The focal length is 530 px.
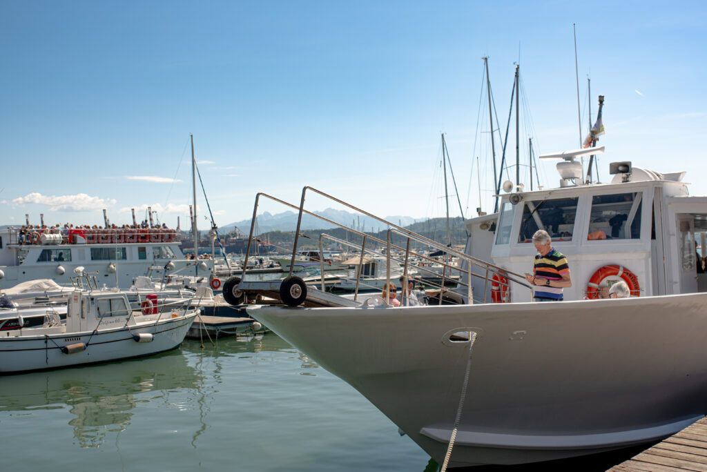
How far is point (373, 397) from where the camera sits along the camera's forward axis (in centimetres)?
605

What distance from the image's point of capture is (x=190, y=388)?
12.4 meters

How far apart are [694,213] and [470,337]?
4.13 m

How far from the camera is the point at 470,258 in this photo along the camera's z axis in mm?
6117

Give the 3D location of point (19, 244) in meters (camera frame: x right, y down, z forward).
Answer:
(-17.33, 0.45, 27.58)

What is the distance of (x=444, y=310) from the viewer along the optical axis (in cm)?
521

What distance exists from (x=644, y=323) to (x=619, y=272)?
51.5 inches

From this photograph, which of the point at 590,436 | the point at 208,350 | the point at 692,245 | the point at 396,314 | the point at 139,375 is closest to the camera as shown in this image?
the point at 396,314

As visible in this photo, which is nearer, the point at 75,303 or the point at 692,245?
the point at 692,245

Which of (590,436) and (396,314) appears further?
(590,436)

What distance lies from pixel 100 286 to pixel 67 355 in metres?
14.2

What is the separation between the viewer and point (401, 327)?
17.5ft

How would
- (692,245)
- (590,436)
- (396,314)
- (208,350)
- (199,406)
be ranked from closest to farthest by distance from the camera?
1. (396,314)
2. (590,436)
3. (692,245)
4. (199,406)
5. (208,350)

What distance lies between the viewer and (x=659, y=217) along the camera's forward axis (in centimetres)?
711

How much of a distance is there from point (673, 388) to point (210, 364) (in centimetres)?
1197

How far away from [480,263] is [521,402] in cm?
163

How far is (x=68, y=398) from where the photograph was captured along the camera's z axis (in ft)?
38.8

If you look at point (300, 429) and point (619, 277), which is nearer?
point (619, 277)

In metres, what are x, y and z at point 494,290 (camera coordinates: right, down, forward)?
(2.04, 0.78, 7.69)

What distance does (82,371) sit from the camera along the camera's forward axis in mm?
14328

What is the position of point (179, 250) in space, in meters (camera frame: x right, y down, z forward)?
(-10.49, 0.90, 32.09)

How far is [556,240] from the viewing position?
7383mm

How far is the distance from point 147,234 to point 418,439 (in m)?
27.1
